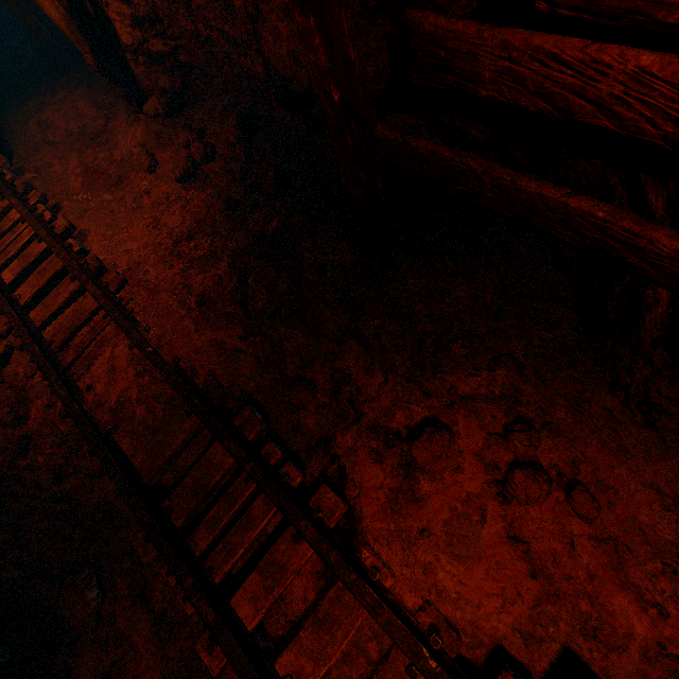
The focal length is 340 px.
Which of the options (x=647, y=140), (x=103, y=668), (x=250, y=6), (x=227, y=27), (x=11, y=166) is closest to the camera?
(x=647, y=140)

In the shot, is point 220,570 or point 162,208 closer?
point 220,570

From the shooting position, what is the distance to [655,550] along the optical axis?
1.80 metres

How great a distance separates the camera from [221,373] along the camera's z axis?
8.66 feet

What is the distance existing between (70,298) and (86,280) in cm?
33

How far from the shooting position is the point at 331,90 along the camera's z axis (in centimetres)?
154

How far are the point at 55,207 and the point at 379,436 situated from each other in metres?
4.86

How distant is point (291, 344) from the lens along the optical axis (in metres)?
2.73

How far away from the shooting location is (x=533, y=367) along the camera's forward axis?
2.17 m

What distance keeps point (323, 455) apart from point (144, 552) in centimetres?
132

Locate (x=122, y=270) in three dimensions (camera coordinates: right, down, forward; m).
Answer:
(-2.15, -0.69, 3.37)

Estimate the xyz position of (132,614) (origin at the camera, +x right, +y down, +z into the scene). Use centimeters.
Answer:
(-144, 191, 236)

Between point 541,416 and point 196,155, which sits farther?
point 196,155

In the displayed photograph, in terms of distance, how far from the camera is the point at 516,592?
5.91 feet

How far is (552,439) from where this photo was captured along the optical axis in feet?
6.63

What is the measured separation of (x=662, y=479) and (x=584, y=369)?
68cm

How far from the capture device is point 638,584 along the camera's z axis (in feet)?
5.74

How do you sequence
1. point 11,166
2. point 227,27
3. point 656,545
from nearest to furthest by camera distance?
point 656,545 < point 227,27 < point 11,166

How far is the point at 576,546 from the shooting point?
1859mm

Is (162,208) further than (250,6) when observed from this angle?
Yes

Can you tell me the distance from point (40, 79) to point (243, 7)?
5357mm

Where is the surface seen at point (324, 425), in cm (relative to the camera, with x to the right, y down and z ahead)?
(-11, 61, 241)

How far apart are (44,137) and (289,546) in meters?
6.33
